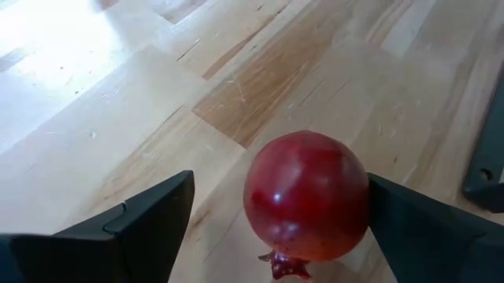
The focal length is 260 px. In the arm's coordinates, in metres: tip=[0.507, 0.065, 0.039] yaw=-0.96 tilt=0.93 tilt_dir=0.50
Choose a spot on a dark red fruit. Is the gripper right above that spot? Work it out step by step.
Dark red fruit: at (306, 195)
Going straight down, the gripper lands at: (277, 188)
Error right in the picture ≈ 0.004 m
Error up in the picture ≈ -0.011 m
Picture right, in the arm's axes = (cos(yaw), sin(yaw)) = (cos(-0.96), sin(-0.96)) = (0.574, -0.819)
Picture up, in the arm's axes = (-sin(yaw), cos(yaw)) = (0.819, 0.574)
Move = error right * picture right + error up * picture up = 0.004 * (0.574, -0.819) + (-0.011) * (0.819, 0.574) = (-0.007, -0.010) m
Goal = tip + move = (0.507, 0.065) + (-0.007, -0.010) = (0.500, 0.055) m
Distance to move = sqrt((-0.007)^2 + (-0.010)^2) = 0.012 m
Lined up (within 0.02 m)? 0.012 < 0.02, so yes
